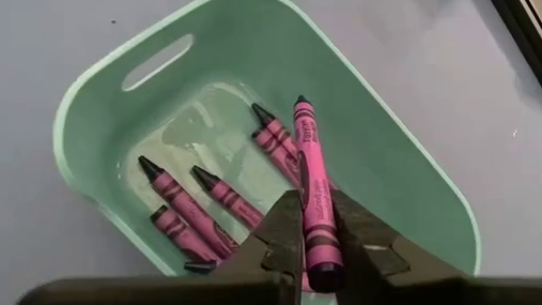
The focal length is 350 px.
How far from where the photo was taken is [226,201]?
166 millimetres

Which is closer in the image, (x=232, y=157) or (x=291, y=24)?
(x=291, y=24)

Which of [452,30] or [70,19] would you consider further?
[452,30]

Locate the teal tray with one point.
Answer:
(143, 63)

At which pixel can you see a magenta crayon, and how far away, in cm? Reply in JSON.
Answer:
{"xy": [312, 176], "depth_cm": 9.9}

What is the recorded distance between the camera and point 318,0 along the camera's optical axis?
0.738 feet

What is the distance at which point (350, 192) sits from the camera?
0.621 ft

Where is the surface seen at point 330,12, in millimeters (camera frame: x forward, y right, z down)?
(227, 39, -92)

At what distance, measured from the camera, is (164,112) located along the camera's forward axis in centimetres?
16.5

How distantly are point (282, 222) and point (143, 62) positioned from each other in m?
0.077

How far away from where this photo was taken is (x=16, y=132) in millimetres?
146

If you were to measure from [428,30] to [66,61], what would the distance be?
0.239 meters

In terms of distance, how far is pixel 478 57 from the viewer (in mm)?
273

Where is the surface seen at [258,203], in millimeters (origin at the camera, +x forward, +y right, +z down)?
(175, -6, 26)

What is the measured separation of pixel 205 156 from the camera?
17.0 cm

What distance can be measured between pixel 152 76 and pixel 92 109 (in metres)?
0.027

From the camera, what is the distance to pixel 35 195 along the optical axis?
0.468 feet

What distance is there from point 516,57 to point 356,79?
0.780 feet

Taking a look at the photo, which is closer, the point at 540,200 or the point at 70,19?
the point at 70,19
